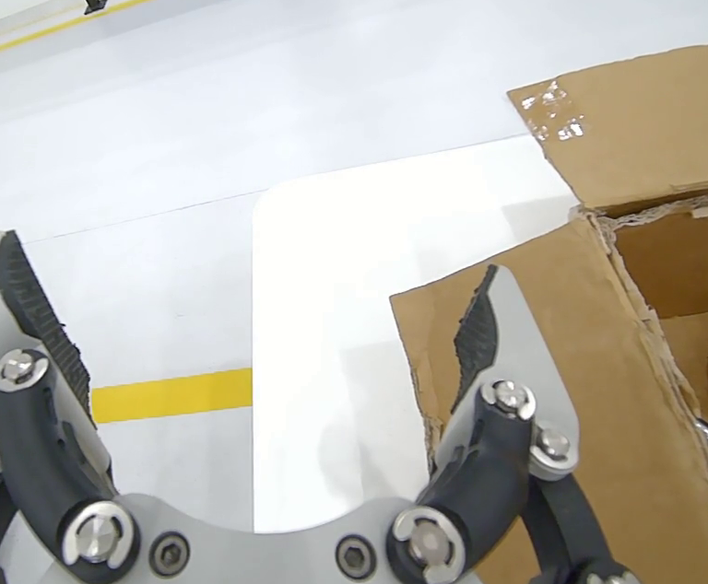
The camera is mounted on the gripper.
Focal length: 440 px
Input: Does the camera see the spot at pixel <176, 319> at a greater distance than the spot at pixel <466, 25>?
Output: No.
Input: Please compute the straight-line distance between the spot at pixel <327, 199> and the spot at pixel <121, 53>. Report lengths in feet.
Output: I get 7.1 feet.
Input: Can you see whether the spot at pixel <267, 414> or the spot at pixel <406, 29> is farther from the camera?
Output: That's the spot at pixel <406, 29>.
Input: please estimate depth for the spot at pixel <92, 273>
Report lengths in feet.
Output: Looks like 4.3 feet.
